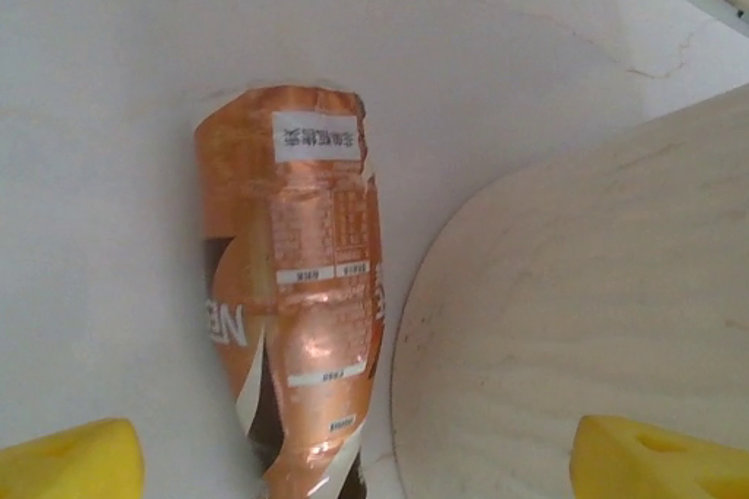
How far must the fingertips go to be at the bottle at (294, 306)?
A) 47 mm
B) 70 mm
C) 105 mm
B
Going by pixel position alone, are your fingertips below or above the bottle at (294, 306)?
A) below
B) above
A
